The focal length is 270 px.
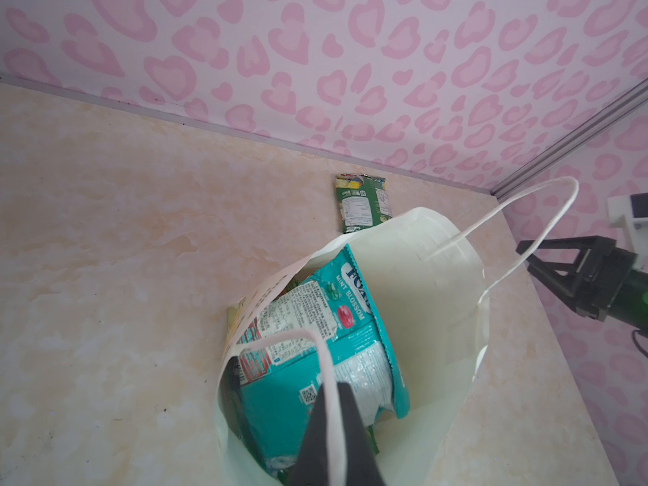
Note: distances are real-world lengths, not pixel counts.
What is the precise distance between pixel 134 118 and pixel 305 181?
0.973 ft

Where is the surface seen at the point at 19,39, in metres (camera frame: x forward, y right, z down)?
(0.389, -0.419, -0.263)

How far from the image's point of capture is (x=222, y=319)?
0.381 metres

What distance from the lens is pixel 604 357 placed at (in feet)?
2.037

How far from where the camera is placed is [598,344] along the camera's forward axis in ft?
2.071

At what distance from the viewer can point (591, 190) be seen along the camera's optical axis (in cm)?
65.7

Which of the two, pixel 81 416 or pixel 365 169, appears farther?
pixel 365 169

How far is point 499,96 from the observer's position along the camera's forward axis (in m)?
0.561

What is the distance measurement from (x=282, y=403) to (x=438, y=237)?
0.187m

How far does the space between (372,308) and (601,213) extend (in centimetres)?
78.1

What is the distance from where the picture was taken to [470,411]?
473 millimetres

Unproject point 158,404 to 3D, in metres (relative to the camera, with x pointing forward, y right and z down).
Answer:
(0.318, -0.189, 0.173)

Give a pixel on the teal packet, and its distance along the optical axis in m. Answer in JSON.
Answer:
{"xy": [278, 413], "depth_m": 0.216}

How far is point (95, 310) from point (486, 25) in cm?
69.0

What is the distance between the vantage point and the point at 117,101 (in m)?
0.467

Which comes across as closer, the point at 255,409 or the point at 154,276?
the point at 255,409

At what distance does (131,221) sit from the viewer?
388 mm

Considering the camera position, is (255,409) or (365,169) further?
(365,169)
